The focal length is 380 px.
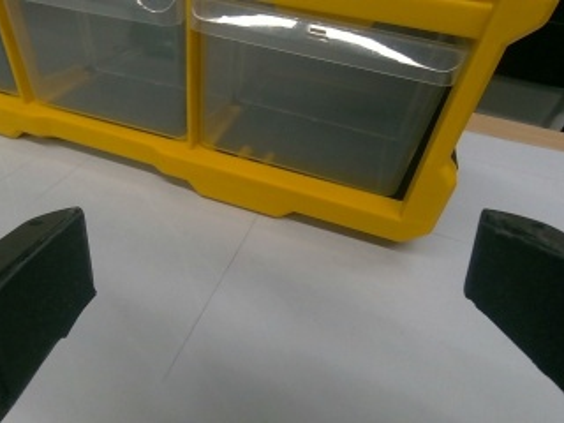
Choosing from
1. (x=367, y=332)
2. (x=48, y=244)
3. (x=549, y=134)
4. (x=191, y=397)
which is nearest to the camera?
(x=48, y=244)

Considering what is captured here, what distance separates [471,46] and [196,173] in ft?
0.46

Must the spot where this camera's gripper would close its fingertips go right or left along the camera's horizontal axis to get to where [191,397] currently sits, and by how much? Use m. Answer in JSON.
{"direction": "left", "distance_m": 0.032}

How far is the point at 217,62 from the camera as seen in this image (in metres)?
0.18

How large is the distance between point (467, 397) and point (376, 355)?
1.45 inches

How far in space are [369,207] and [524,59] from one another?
1.27 metres

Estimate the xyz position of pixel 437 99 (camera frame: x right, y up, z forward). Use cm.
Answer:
(6.4, 4.7, 16.5)

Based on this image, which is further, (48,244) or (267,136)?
(267,136)

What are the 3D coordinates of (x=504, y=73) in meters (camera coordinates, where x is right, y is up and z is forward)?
(0.673, 0.421, 1.226)

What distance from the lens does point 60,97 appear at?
0.23 m

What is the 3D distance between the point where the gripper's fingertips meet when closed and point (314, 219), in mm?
113

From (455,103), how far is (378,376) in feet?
0.37

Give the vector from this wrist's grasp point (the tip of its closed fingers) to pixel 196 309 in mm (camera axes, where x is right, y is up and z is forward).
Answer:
(-37, -37, 57)

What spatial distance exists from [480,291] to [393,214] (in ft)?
0.35

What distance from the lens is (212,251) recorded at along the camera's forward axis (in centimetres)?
19.6

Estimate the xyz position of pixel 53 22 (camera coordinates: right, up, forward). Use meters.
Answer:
(-0.121, 0.101, 0.192)

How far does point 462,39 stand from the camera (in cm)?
15.0

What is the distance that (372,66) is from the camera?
156 mm

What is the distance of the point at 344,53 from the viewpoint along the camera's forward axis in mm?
156

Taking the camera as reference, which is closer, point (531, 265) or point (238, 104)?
point (531, 265)

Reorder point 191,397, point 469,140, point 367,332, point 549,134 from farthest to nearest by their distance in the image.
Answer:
point 549,134 > point 469,140 > point 367,332 > point 191,397

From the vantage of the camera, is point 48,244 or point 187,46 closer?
point 48,244

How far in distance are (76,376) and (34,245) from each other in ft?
0.32

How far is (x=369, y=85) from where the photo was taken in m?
0.17

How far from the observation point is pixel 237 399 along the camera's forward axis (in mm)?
143

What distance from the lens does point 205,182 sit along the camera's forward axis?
21.7 cm

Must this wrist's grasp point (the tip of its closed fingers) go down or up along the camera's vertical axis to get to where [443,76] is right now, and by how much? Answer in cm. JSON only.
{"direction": "up", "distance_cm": 5.9}
